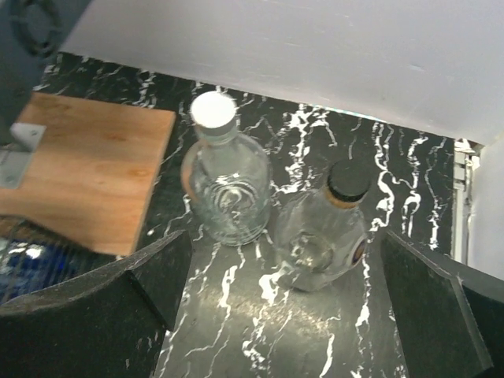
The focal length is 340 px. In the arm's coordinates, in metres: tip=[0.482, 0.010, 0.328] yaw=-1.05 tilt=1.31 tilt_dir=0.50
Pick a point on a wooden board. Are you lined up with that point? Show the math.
Wooden board: pixel (84, 190)
Where the gripper would land if lowered vertically: (270, 311)
Offset right in the image ≈ -0.254 m
Offset up in the image ≈ 0.152 m
Image right, in the arm's axes = (cos(yaw), sin(yaw)) = (cos(-1.05), sin(-1.05)) = (0.498, -0.867)
Image up, in the arm's axes = (-sin(yaw), cos(yaw)) = (0.867, 0.498)
Move = offset right × image right + offset up × image up = -0.254 × (0.498, -0.867) + 0.152 × (0.867, 0.498) = (0.005, 0.296) m
Target = tip + move = (0.482, 0.010) + (0.005, 0.296) = (0.487, 0.306) m
Distance to move = √(0.005² + 0.296²) = 0.296 m
Lined up (within 0.02 m)? 0.296 ≥ 0.02, so no
